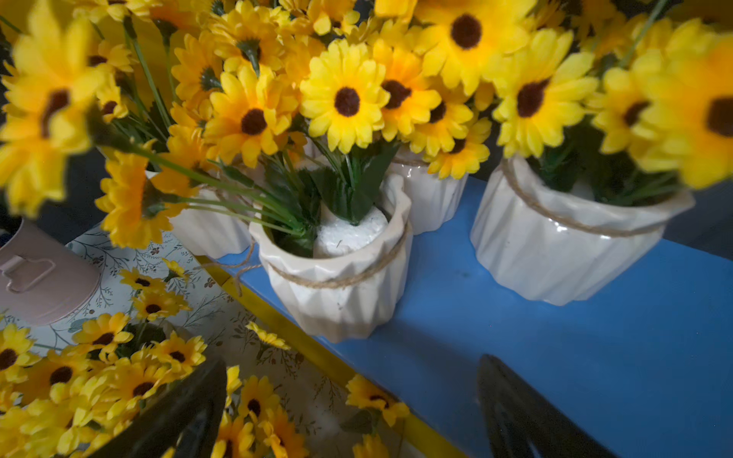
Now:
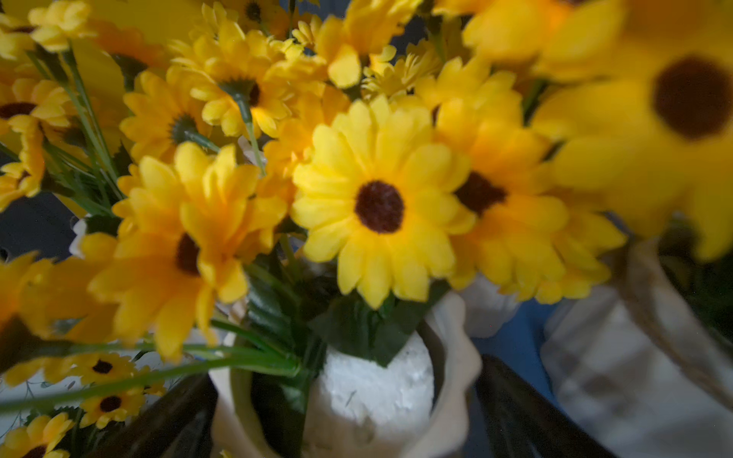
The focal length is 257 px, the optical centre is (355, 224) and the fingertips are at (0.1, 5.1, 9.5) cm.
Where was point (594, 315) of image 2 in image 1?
[493, 192]
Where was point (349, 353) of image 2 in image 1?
[335, 212]
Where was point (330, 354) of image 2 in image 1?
[323, 221]
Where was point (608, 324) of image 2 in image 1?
[497, 192]
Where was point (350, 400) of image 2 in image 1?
[339, 244]
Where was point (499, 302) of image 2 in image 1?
[436, 194]
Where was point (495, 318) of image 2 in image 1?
[436, 211]
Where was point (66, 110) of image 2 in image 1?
[130, 61]
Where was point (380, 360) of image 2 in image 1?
[355, 217]
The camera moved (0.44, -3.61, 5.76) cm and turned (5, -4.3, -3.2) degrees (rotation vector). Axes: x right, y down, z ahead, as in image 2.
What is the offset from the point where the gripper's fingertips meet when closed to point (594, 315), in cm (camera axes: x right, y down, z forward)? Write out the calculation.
Match in image 1: (493, 192)
Lens distortion: small, but non-square pixels can throw off triangulation
Depth ≈ 10.9 cm
Right of the camera ≈ 10.2 cm
Down from the camera ≈ 3.6 cm
From the fingertips = (right, down, depth) − fingertips = (10.2, 3.6, 10.9) − (0.1, 5.1, 9.5) = (10.1, -1.5, 1.4) cm
Would closing now pinch that exact spot? no
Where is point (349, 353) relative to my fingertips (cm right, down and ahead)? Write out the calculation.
Match in image 1: (335, 212)
Lens distortion: small, but non-square pixels can throw off triangulation
Depth ≈ 8.0 cm
Right of the camera ≈ -0.2 cm
Down from the camera ≈ 3.7 cm
From the fingertips = (right, down, depth) − fingertips = (-0.2, 3.7, 8.0) − (0.1, 5.1, 9.5) = (-0.3, -1.4, -1.5) cm
Would closing now pinch that exact spot? no
